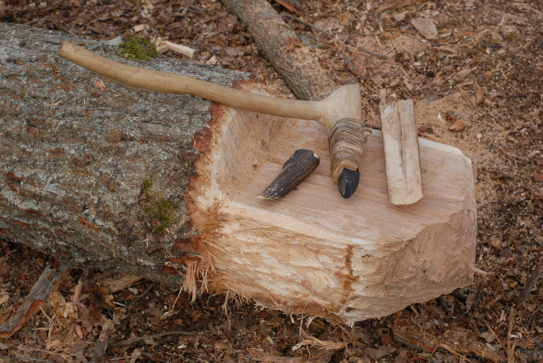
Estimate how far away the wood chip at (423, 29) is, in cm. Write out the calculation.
Edge pixels: (416, 17), (436, 39)
Actual size ≈ 34.0 cm
Size in pixels = sqrt((436 - 416)^2 + (39 - 17)^2) = 30 px
Focal length ≈ 370 px
Depth = focal length * actual size / size in pixels = 370 * 34.0 / 30 = 419.3 cm
